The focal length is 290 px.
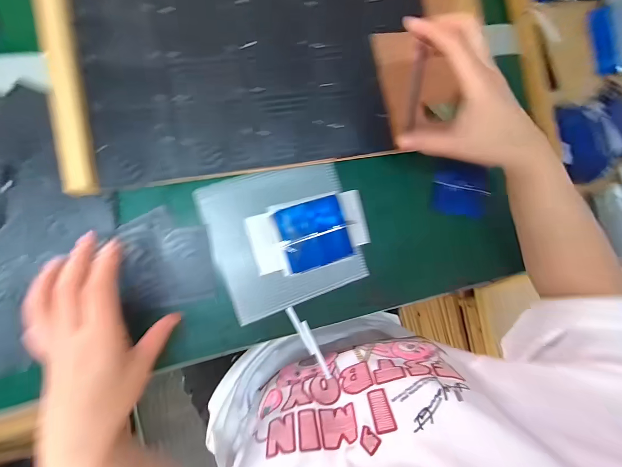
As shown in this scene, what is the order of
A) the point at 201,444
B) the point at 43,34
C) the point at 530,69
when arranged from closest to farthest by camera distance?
the point at 43,34 → the point at 530,69 → the point at 201,444

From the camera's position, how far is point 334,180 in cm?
34.0

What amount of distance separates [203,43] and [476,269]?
0.423 metres

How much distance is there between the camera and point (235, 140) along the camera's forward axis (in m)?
0.311

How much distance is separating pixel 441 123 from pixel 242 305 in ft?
0.915

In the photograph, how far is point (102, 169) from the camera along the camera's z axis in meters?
0.285

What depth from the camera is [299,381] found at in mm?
327

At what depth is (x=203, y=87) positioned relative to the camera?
0.310m

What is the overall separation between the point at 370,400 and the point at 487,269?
8.89 inches

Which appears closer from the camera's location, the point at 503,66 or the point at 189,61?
the point at 189,61

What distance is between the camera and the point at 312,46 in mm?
334

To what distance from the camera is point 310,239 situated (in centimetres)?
32.6

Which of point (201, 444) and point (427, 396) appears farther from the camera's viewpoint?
point (201, 444)

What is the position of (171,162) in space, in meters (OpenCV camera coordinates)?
(-0.143, -0.074, 0.298)

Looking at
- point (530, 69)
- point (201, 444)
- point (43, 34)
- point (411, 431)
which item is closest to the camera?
point (411, 431)

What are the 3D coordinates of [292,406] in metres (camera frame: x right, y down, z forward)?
(-0.018, 0.175, 0.292)

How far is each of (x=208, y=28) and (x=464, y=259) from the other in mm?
411

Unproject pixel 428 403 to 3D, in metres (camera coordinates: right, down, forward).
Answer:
(0.104, 0.151, 0.256)

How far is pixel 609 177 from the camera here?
39.2cm

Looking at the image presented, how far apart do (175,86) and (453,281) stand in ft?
1.337

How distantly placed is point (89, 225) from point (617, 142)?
0.649 m

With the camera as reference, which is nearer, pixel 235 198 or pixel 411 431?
pixel 411 431

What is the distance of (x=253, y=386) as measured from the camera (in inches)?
15.55
